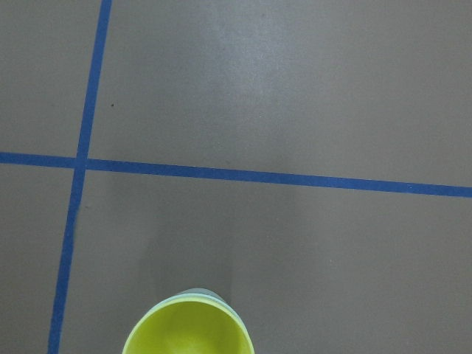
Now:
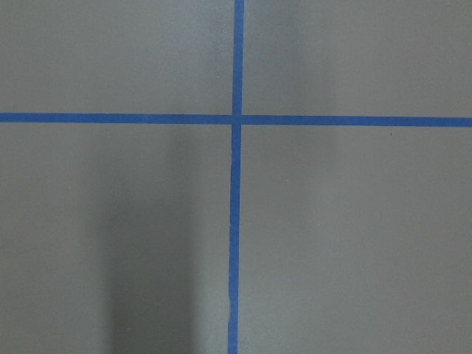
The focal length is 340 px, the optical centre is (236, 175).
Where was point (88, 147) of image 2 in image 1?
[350, 215]
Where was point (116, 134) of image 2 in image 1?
[378, 203]
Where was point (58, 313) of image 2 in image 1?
out of view
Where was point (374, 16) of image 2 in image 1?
out of view
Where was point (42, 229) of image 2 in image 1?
[299, 308]
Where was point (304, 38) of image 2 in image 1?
out of view
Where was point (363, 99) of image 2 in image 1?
out of view
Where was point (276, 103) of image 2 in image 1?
out of view
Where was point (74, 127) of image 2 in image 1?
[334, 193]
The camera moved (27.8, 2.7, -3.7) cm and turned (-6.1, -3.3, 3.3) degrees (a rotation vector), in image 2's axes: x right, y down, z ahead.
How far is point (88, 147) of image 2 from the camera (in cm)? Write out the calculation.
In image 1: (350, 215)
Lens distortion: small
With the camera's turn undone = (350, 215) rotated by (6.1, 3.3, -3.3) degrees = (373, 172)
Parallax in x = 373 - 88 = 285 px
Pixels from centre = 373 - 236 = 137 px
Depth = (focal length · move right - pixels from centre · move ahead) / parallax = (340 · 27.8 - 137 · (-3.7)) / 285 = (9452 - (-506.9)) / 285 = 9958.9 / 285 = 34.9 cm
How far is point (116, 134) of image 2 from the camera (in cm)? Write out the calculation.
In image 1: (378, 203)
Lens distortion: small
With the camera's turn undone = (378, 203) rotated by (6.1, 3.3, -3.3) degrees = (402, 158)
Parallax in x = 402 - 116 = 286 px
Pixels from centre = 402 - 236 = 166 px
Depth = (focal length · move right - pixels from centre · move ahead) / parallax = (340 · 27.8 - 166 · (-3.7)) / 286 = (9452 - (-614.2)) / 286 = 10066.2 / 286 = 35.2 cm
